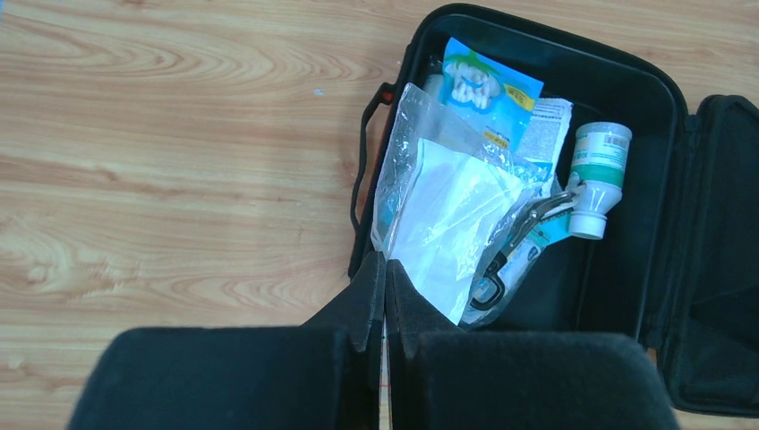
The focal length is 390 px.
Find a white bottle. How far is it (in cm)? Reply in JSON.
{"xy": [601, 147], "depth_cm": 33.3}
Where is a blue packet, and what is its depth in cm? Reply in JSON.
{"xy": [491, 93], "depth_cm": 32.6}
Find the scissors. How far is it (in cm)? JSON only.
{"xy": [531, 217], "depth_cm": 31.7}
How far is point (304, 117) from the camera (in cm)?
36.0
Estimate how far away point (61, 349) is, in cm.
32.3
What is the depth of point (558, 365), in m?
0.03
